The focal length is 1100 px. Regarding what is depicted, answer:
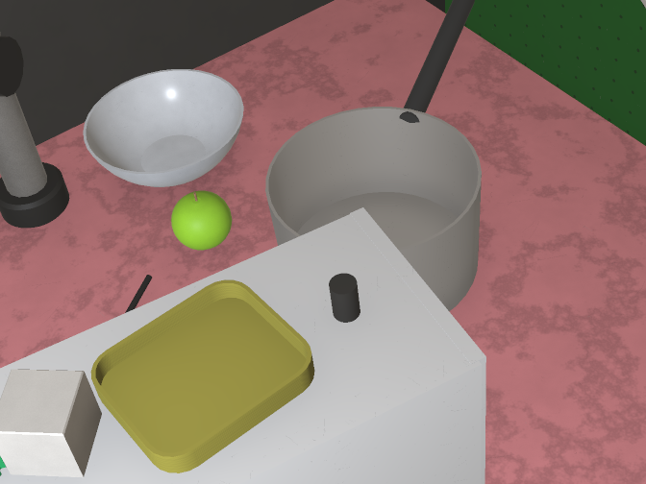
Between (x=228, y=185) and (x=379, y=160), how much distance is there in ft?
0.578

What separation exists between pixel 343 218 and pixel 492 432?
24.7 cm

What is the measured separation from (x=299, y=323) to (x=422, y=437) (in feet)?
0.382

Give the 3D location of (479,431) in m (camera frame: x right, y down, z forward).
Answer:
(0.112, 0.136, 0.793)

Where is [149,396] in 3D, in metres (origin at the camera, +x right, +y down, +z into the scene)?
(-0.117, 0.104, 0.743)

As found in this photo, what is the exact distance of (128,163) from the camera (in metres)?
1.233

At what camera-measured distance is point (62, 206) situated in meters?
1.191

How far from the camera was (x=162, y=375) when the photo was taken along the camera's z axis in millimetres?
754

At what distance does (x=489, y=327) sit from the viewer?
40.56 inches

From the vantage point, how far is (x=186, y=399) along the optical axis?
29.07 inches

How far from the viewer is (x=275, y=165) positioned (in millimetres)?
1052

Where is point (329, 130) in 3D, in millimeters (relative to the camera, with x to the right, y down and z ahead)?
(6, -111, 1096)

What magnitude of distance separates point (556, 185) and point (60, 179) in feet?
1.732

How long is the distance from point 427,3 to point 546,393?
616 millimetres

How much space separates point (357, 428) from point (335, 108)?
626 millimetres

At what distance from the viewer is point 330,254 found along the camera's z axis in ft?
2.695

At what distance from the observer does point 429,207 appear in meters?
1.142

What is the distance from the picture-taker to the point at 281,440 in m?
0.712
